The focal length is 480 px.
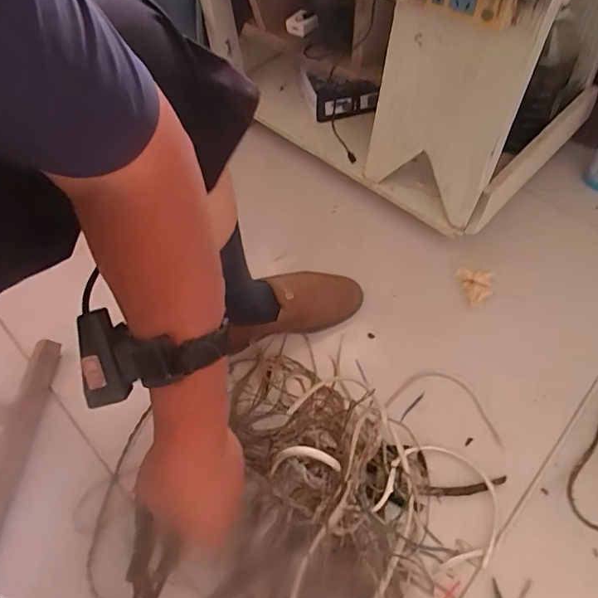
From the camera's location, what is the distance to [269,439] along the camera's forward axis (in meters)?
0.61

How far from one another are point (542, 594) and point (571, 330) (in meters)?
0.34

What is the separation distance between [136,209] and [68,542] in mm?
470

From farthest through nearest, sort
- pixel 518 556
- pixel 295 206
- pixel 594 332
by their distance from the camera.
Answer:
1. pixel 295 206
2. pixel 594 332
3. pixel 518 556

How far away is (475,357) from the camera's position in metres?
0.67

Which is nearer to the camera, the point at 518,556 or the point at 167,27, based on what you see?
the point at 167,27

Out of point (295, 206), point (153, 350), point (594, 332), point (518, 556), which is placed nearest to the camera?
point (153, 350)

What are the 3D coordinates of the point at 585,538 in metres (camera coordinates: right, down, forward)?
(0.327, 0.271, 0.556)

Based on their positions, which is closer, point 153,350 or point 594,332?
point 153,350

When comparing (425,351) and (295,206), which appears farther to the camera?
(295,206)

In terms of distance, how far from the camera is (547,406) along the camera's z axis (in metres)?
0.63

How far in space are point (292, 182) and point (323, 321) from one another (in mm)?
309

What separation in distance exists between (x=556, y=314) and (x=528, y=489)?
257 mm

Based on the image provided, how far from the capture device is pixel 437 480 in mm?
606

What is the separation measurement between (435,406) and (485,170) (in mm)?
331

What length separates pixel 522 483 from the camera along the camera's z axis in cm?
59.2

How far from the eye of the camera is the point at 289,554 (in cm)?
56.4

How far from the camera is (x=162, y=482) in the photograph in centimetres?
39.8

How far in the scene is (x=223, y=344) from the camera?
354 millimetres

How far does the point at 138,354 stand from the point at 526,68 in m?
0.50

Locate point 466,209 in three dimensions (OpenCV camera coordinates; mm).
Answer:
(248, -134, 680)

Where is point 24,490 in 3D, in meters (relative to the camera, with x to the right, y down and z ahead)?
(-0.324, 0.223, 0.620)

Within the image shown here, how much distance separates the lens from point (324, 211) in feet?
2.77
